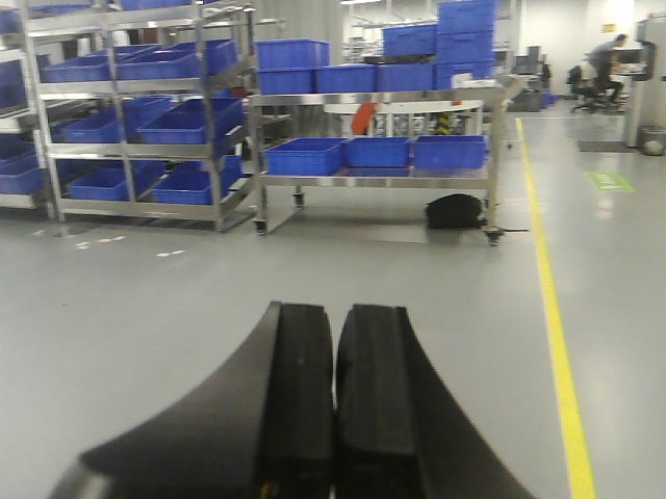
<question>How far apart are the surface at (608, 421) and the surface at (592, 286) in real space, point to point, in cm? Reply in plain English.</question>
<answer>Straight-line distance, the surface at (608, 421) to the surface at (592, 286): 97.1 cm.</answer>
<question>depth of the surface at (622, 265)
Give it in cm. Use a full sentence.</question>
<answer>The range from the camera to the surface at (622, 265) is 247.7 cm.</answer>
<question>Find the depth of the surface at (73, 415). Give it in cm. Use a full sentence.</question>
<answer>Looking through the camera, the surface at (73, 415) is about 162.5 cm away.</answer>
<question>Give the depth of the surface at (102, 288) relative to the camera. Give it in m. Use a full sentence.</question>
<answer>Seen from the camera, the surface at (102, 288) lies at a depth of 2.547 m.</answer>
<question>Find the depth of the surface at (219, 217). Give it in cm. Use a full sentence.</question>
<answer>From where the picture was taken, the surface at (219, 217) is about 330.0 cm away.</answer>
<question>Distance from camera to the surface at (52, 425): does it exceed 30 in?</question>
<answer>Yep</answer>
